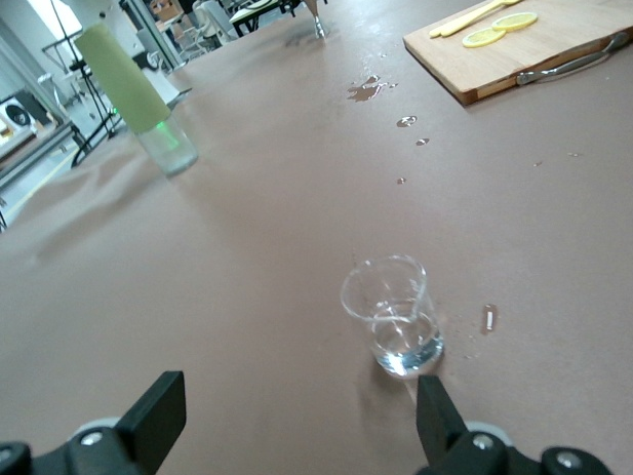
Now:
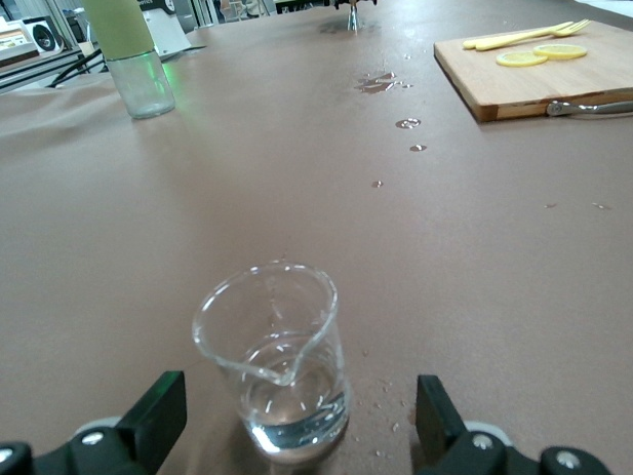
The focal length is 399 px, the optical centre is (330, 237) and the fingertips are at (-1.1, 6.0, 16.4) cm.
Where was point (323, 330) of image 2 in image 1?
[422, 291]
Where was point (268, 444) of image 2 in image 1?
[401, 368]
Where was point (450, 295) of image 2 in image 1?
[484, 249]
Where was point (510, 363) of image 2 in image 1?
[536, 282]
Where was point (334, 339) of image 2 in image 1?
[426, 296]
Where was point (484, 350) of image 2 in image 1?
[517, 278]
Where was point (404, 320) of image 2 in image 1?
[457, 274]
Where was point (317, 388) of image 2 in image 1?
[416, 331]
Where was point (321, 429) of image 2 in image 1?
[429, 352]
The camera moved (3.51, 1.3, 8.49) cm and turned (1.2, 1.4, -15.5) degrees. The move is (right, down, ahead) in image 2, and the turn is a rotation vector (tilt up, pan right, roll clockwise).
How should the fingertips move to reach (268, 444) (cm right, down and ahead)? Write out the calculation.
Match in image 1: (401, 368)
Lens distortion: small
Without the rotation = (401, 368) rotated by (-1.2, -1.4, 15.5) degrees = (353, 390)
Parallax in x = 353 - 268 = 85 px
Pixels from centre = 353 - 330 = 23 px
Depth = (focal length * move right - pixels from centre * move ahead) / parallax = (399 * 3.51 - 23 * 8.49) / 85 = (1400.49 - 195.27) / 85 = 1205.22 / 85 = 14.2 cm
Right of the camera = (x - centre x) * depth / focal length = (268 - 330) * 14.2 / 399 = -2.2 cm
Down from the camera = (y - centre y) * depth / focal length = (444 - 237) * 14.2 / 399 = 7.4 cm
Offset = (right, down, depth) - fingertips = (-2.2, 7.4, 14.2) - (-1.1, 6.0, 16.4) = (-1.1, 1.4, -2.2) cm
Between the fingers? maybe
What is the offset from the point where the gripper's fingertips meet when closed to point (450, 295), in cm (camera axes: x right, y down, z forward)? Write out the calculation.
Match in image 1: (484, 249)
Lens distortion: small
Without the rotation = (484, 249) rotated by (-1.2, -1.4, 15.5) degrees = (463, 296)
Parallax in x = 463 - 450 = 13 px
Pixels from centre = 463 - 330 = 133 px
Depth = (focal length * move right - pixels from centre * move ahead) / parallax = (399 * 3.51 - 133 * 8.49) / 13 = (1400.49 - 1129.17) / 13 = 271.32 / 13 = 20.9 cm
Right of the camera = (x - centre x) * depth / focal length = (450 - 330) * 20.9 / 399 = 6.3 cm
Down from the camera = (y - centre y) * depth / focal length = (295 - 237) * 20.9 / 399 = 3.0 cm
Offset = (right, down, depth) - fingertips = (6.3, 3.0, 20.9) - (-1.1, 6.0, 16.4) = (7.4, -3.0, 4.5) cm
Between the fingers? no
